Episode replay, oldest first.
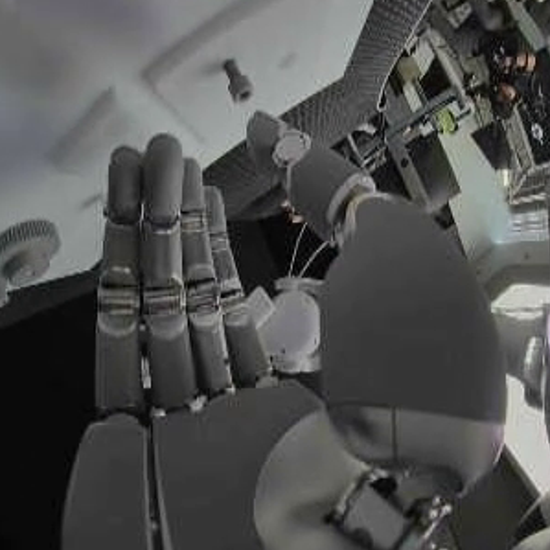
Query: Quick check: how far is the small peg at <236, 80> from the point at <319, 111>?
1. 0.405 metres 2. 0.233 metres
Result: 2. 0.233 metres
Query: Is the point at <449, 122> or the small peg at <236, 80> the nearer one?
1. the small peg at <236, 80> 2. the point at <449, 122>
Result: 1. the small peg at <236, 80>
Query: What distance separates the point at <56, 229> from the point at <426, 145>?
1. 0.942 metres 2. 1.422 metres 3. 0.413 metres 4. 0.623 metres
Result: 2. 1.422 metres
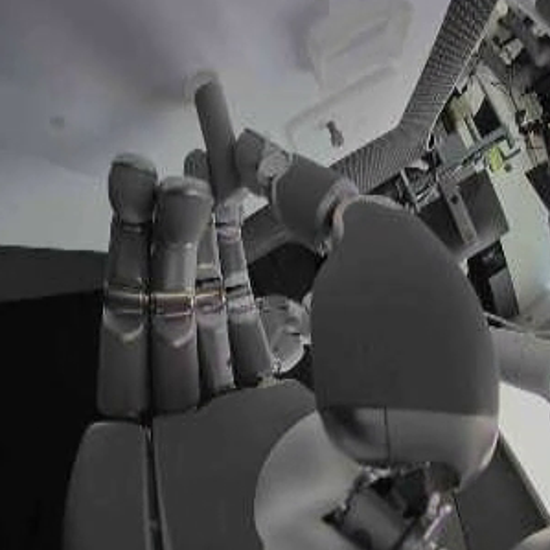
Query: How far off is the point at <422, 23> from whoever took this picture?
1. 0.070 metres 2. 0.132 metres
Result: 2. 0.132 metres
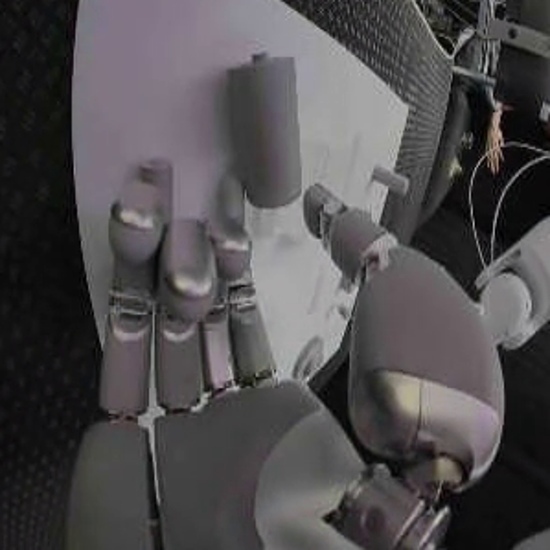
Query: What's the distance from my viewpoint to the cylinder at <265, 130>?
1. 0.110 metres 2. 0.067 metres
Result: 1. 0.110 metres
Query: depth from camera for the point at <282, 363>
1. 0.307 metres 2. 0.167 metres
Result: 1. 0.307 metres
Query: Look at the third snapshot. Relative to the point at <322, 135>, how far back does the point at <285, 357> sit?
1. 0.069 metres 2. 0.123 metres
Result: 2. 0.123 metres
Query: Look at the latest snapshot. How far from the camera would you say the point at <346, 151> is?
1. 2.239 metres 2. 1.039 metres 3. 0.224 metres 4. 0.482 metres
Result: 3. 0.224 metres
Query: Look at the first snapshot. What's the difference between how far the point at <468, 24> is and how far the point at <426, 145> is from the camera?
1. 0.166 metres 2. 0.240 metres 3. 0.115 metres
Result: 1. 0.166 metres
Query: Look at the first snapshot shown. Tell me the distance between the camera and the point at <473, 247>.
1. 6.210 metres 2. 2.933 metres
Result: 2. 2.933 metres
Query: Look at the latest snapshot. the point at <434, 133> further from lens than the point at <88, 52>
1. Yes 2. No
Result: 1. Yes
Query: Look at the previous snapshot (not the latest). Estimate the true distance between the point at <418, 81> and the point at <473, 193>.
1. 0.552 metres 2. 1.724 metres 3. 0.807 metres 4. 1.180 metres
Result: 4. 1.180 metres
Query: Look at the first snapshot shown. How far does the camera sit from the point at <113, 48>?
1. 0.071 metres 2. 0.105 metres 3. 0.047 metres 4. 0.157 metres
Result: 1. 0.071 metres
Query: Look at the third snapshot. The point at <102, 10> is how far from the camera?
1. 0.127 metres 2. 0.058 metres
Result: 2. 0.058 metres
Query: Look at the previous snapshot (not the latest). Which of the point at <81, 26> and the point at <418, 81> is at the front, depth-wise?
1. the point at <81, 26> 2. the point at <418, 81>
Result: 1. the point at <81, 26>
